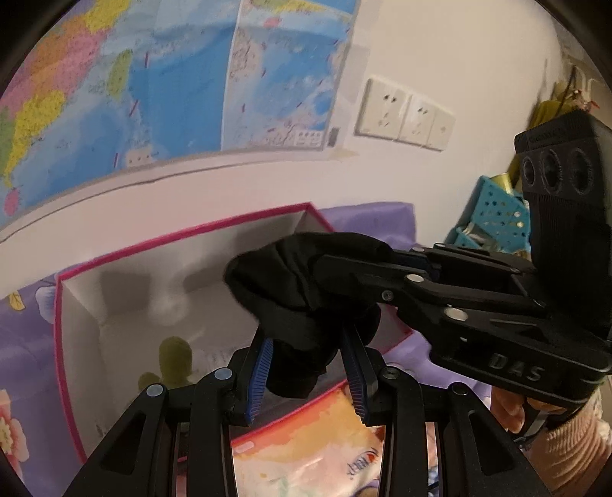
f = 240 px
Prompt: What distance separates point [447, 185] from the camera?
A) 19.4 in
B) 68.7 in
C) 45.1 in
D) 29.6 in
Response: A) 19.4 in

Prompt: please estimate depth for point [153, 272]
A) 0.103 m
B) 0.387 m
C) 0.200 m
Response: C) 0.200 m

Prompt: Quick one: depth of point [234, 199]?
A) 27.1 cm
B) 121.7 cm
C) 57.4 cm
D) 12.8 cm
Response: A) 27.1 cm

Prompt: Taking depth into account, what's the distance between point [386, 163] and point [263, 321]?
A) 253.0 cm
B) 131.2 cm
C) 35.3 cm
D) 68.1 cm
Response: C) 35.3 cm

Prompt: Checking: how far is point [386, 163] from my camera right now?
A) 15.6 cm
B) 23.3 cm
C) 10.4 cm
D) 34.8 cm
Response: D) 34.8 cm

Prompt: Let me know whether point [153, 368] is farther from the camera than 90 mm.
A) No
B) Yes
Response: B) Yes

